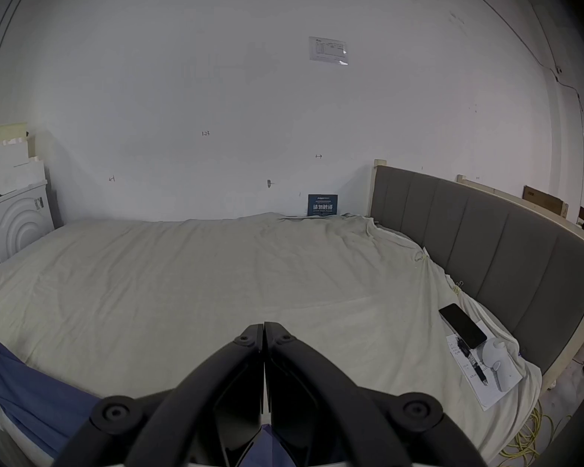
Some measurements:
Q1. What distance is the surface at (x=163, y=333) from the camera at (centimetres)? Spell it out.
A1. thirty-seven centimetres

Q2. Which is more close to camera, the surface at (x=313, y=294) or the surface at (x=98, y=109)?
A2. the surface at (x=313, y=294)

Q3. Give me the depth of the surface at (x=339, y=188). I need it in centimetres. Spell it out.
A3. one hundred twenty-two centimetres

